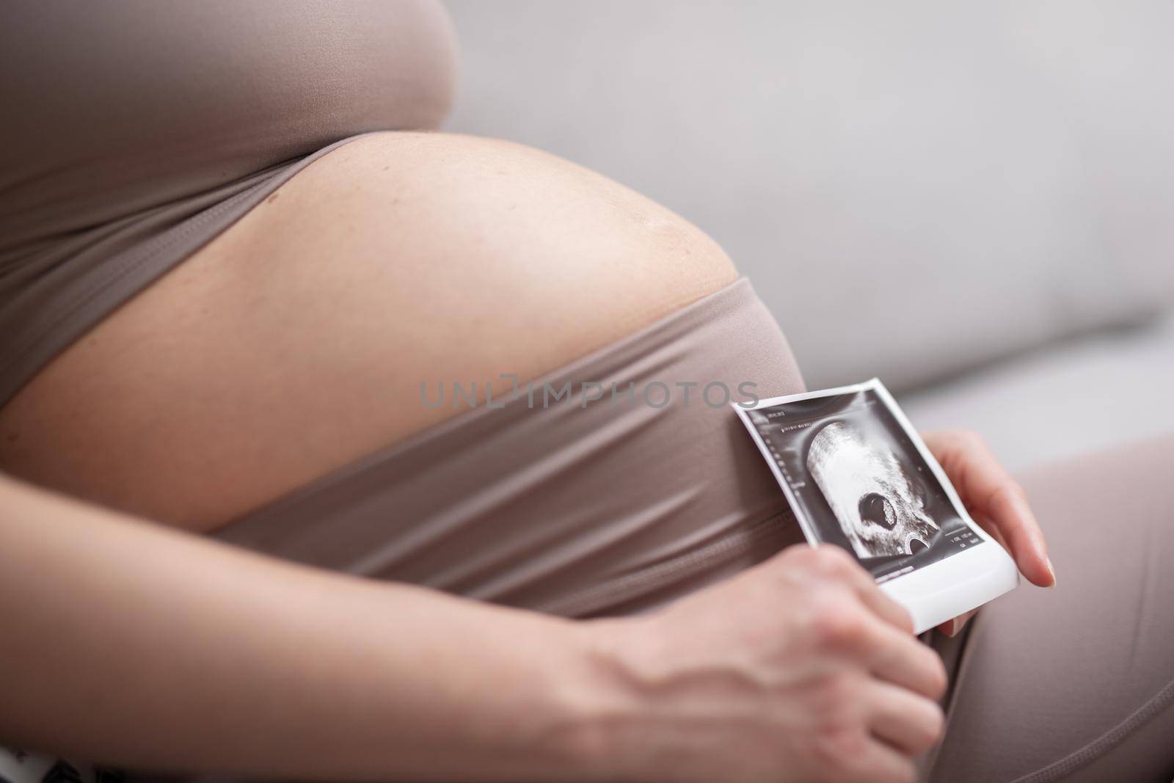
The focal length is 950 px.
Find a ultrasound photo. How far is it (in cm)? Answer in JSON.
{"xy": [860, 478], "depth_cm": 38.4}
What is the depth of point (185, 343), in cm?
35.5
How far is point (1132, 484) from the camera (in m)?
0.47
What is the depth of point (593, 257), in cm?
37.8
